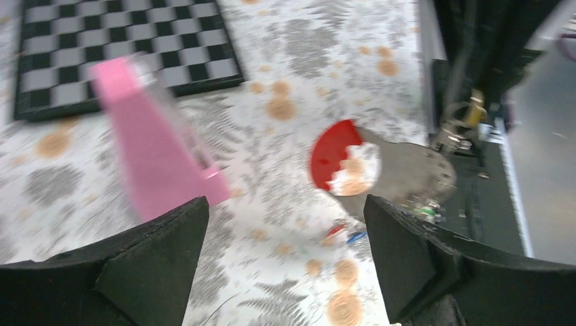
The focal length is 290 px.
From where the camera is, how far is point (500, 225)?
398 mm

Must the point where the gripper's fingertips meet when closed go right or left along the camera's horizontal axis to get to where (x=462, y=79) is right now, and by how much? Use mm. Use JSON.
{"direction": "right", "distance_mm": 81}

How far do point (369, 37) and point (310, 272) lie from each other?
44.8 centimetres

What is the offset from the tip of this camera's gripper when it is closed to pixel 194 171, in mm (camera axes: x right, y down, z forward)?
(-95, -13, 149)

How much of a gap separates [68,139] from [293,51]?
0.371 m

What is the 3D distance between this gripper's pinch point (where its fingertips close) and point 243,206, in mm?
236

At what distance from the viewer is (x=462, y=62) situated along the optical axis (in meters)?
0.129

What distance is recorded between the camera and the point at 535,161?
1.503ft

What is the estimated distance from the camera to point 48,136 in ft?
1.283

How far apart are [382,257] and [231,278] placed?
0.255 meters

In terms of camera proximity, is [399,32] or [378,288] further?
[399,32]

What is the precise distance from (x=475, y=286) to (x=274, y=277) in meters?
0.304

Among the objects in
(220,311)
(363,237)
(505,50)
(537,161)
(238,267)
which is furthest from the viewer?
(537,161)

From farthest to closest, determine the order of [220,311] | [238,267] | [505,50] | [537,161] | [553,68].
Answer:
[553,68] → [537,161] → [238,267] → [220,311] → [505,50]

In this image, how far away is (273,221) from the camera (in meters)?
0.371

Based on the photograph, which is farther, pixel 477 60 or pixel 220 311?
pixel 220 311

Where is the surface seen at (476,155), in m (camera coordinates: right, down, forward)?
(0.287, -0.016, 0.445)

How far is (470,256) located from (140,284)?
8.9cm

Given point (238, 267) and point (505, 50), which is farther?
point (238, 267)

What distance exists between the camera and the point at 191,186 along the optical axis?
31.3cm

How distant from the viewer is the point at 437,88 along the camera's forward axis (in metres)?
0.495

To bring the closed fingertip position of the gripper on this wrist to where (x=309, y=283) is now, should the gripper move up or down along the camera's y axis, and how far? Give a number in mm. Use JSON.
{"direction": "down", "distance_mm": 119}

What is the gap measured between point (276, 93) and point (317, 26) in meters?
0.190

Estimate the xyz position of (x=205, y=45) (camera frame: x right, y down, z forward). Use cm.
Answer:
(-13.6, -19.6, 47.2)

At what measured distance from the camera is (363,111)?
18.51 inches

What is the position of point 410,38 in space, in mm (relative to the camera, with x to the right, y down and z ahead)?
(238, -251, 569)

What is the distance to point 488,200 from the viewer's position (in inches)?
16.34
